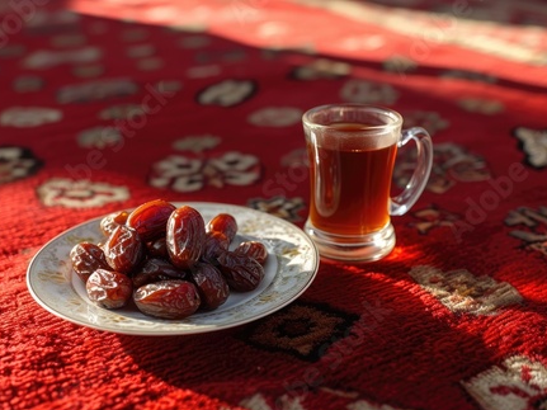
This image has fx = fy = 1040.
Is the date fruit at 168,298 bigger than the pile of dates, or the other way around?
the pile of dates

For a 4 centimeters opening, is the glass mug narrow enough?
no

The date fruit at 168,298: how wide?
2.1 centimeters

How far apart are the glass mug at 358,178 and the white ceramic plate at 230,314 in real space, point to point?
15.7 centimeters

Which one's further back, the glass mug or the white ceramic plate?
the glass mug

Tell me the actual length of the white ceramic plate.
17.3 centimeters

